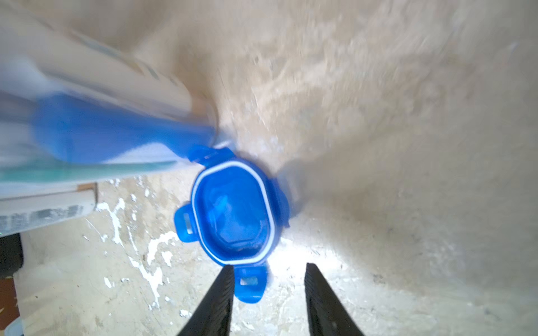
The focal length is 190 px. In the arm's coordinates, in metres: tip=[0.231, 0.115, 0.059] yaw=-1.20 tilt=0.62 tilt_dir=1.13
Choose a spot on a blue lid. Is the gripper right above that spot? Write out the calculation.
Blue lid: at (236, 212)
Where the gripper would land: (297, 240)
Error right in the image ≈ -0.053 m
Error up in the image ≈ 0.013 m
Image right, in the arm's axes = (cos(yaw), sin(yaw)) = (cos(-1.20), sin(-1.20)) = (0.362, -0.932)
Image up, in the arm's axes = (-sin(yaw), cos(yaw)) = (0.932, 0.362)
Move = error right * image right + error up * image up = -0.053 * (0.362, -0.932) + 0.013 * (0.932, 0.362) = (-0.007, 0.054) m
Goal = tip + move = (0.231, 0.115) + (-0.007, 0.054) = (0.224, 0.169) m
Length of the move = sqrt((-0.007)^2 + 0.054^2) = 0.054 m
Lined up (within 0.02 m)? 0.054 >= 0.02, so no
